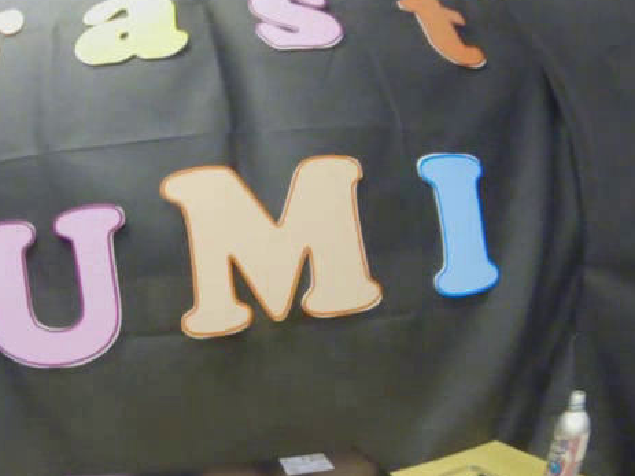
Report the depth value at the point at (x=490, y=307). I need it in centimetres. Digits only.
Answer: 88.5
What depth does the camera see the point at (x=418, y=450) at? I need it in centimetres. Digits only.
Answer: 78.7
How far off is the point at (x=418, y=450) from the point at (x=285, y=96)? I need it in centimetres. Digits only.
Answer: 80.8
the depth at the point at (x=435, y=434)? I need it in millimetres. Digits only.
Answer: 803
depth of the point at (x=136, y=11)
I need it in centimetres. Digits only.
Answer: 80.3
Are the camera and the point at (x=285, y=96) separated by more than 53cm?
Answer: Yes
